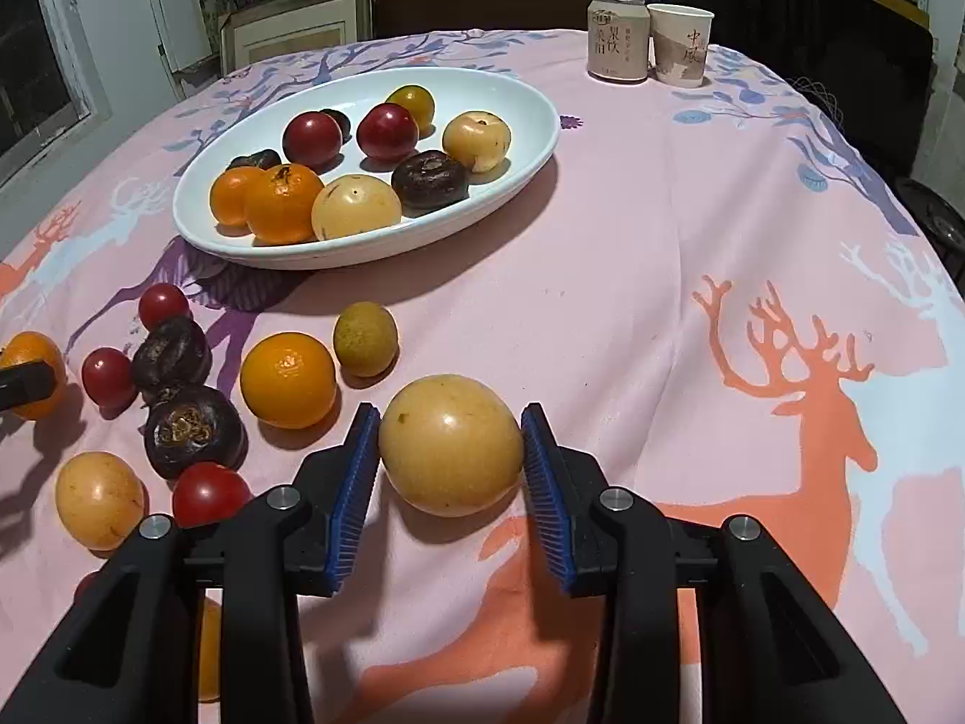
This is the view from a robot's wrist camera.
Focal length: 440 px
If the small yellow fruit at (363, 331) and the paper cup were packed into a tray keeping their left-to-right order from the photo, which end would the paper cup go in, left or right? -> right
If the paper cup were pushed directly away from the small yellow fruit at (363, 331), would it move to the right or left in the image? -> right
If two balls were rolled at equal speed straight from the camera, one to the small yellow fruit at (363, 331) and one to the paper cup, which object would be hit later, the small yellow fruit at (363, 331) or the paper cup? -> the paper cup
